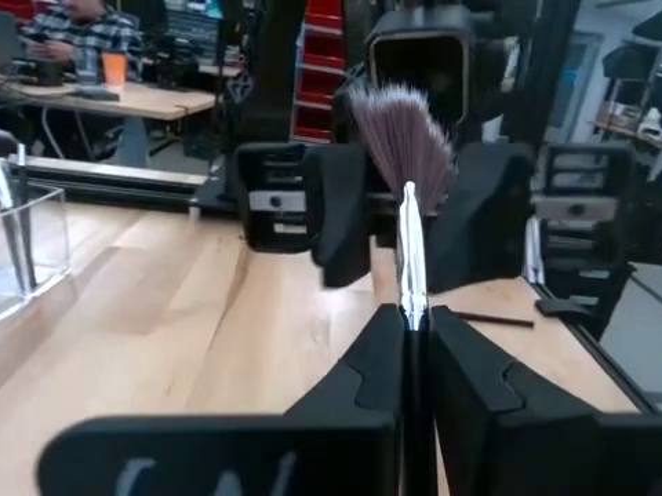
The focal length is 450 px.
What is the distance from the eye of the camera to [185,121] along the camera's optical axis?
1.862m

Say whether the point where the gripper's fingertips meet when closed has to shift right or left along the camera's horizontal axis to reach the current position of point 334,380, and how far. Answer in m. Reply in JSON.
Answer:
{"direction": "left", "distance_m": 0.020}

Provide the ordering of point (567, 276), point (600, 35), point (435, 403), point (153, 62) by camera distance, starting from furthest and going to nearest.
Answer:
point (600, 35), point (153, 62), point (567, 276), point (435, 403)

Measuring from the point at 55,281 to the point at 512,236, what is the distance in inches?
15.34

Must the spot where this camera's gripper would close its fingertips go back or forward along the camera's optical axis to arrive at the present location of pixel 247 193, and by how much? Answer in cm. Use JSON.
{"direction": "forward", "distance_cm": 12.1}

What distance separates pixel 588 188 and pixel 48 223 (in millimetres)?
408

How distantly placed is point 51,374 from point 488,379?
1.066 ft

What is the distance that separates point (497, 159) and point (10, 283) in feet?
1.288

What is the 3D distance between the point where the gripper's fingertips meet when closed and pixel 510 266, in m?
0.107

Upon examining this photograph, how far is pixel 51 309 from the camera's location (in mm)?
377

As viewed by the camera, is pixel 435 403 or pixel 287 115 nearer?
pixel 435 403

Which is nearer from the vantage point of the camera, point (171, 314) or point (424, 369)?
point (424, 369)

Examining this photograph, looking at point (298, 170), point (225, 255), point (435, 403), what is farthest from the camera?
point (225, 255)

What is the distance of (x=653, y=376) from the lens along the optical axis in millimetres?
1723

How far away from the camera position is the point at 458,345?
0.081 m

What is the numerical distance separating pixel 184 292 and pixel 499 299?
1.057 feet

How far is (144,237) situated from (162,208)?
0.089 m

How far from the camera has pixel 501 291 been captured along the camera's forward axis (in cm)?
49.2

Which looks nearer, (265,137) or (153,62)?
(265,137)

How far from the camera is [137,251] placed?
0.486 metres

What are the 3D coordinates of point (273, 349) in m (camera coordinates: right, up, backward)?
(-0.044, -0.080, -0.357)

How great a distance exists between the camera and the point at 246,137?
543 millimetres

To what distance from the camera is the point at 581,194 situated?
0.186 m

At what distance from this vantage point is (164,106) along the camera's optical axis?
179.6 centimetres

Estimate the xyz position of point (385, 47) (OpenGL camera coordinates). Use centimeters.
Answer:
(2.5, 8.9, -19.8)

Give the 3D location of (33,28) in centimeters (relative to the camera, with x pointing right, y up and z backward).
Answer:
(-155.8, 116.1, -251.6)

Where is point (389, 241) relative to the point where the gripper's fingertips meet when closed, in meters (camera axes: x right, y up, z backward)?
(0.008, 0.023, -0.112)
